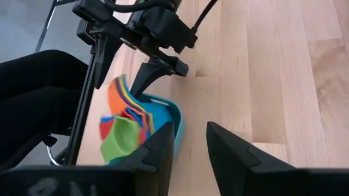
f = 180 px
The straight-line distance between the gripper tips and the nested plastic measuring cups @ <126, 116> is 186mm.
